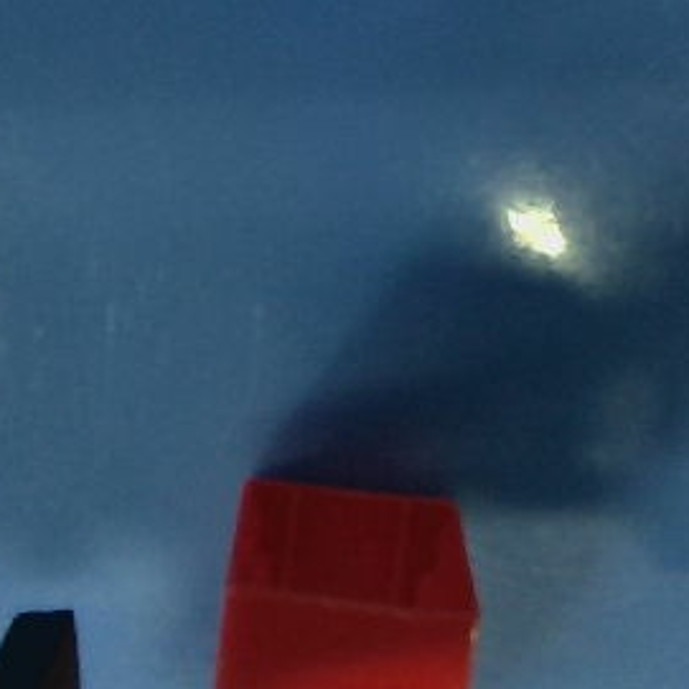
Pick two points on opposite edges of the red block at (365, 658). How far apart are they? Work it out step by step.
Actual size ≈ 3.1 cm
Edge pixels: (223, 643), (471, 670)
Size in the image = √((471 - 223)² + (670 - 643)²) = 249 px
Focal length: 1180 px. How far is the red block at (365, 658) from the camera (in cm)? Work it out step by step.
Depth = focal length × actual size / size in the image = 1180 × 3.1 / 249 = 14.7 cm
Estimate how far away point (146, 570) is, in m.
0.175
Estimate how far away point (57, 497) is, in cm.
17.2
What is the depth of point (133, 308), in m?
0.167
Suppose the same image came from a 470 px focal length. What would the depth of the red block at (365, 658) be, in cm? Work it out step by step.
Depth = focal length × actual size / size in the image = 470 × 3.1 / 249 = 5.9 cm
